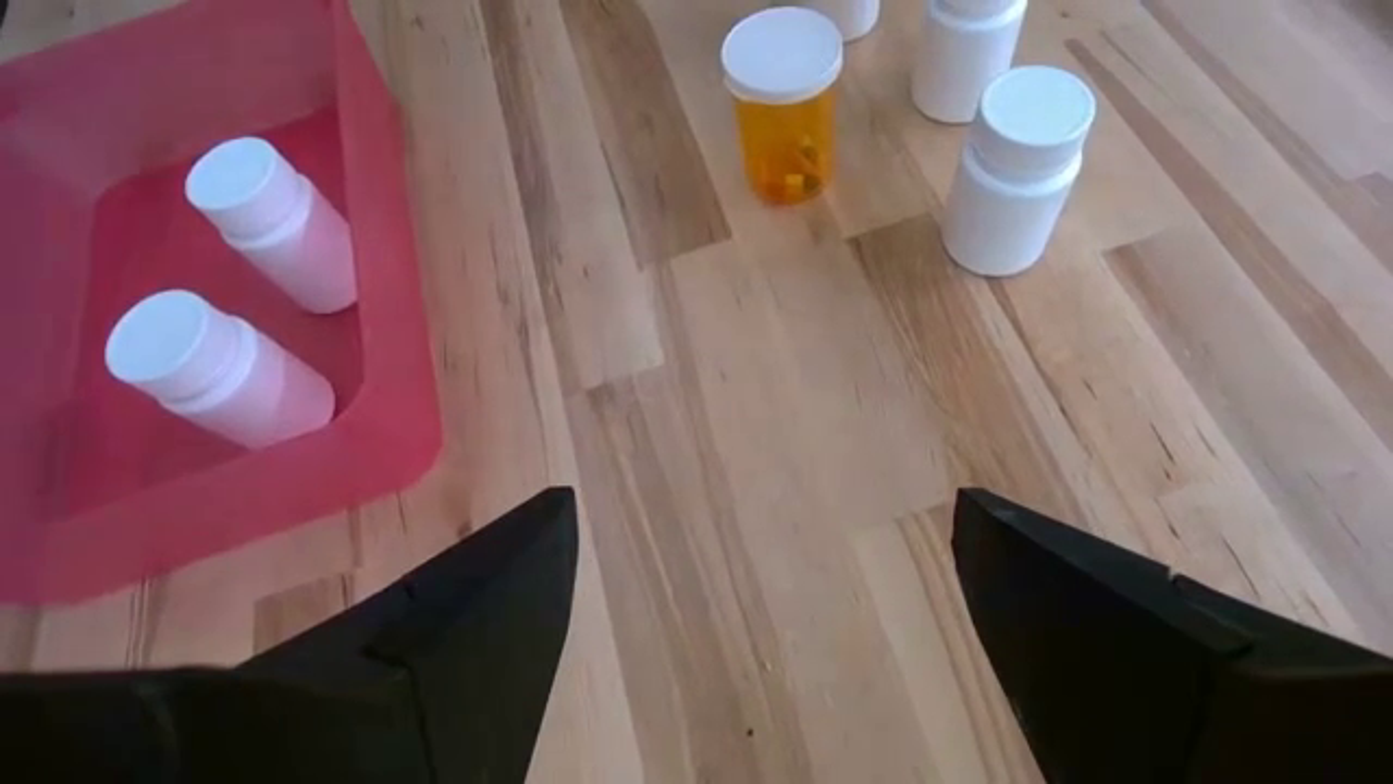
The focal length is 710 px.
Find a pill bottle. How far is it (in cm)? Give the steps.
Location: (780, 53)
Opposite edges: (736, 105), (834, 105)
Apparent size = 834 − 736 = 98 px
True size ≈ 3.7 cm
Depth = focal length × true size / apparent size = 710 × 3.7 / 98 = 26.8 cm
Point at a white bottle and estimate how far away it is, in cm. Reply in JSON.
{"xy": [1024, 151], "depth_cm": 22.3}
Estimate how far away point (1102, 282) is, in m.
0.27
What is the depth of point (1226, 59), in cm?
31.1
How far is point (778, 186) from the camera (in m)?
0.30
